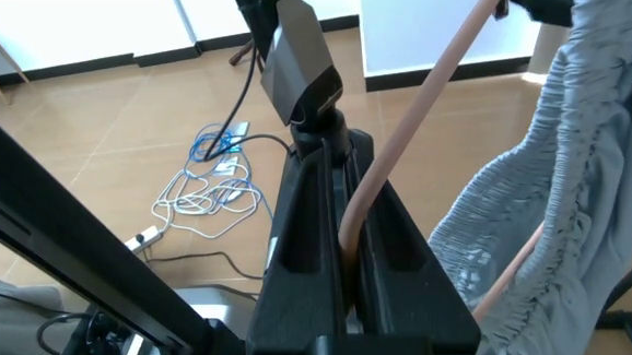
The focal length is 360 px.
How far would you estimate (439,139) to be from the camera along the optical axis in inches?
63.96

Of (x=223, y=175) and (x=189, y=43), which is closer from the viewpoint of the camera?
(x=223, y=175)

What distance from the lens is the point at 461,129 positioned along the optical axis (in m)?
1.63

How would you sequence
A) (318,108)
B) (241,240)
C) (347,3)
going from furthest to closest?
1. (347,3)
2. (241,240)
3. (318,108)

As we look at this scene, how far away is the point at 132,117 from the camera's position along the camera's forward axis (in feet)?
7.55

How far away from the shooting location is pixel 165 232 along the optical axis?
4.999ft

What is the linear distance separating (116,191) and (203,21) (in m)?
1.51

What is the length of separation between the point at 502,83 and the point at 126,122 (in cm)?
222.6

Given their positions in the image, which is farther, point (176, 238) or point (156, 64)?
point (156, 64)

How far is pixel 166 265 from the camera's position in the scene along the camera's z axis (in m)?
1.40

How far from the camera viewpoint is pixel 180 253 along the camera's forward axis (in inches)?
55.91

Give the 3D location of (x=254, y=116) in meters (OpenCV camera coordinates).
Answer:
(-0.347, -0.346, 1.999)

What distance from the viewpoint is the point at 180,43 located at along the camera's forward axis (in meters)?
2.75

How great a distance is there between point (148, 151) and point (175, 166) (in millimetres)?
284

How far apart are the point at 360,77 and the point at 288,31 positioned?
1.77m

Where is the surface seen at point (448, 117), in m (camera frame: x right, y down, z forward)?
(0.640, -0.291, 1.708)

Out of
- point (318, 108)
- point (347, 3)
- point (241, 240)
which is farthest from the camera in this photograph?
point (347, 3)

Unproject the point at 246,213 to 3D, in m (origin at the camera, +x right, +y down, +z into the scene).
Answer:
(-0.290, 0.150, 1.488)

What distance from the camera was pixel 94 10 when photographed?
2.62m

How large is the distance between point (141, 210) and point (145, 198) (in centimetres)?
7.2

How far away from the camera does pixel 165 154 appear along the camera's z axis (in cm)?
191.1

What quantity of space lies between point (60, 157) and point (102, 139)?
0.890 feet

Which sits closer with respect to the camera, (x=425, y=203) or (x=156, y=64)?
(x=425, y=203)
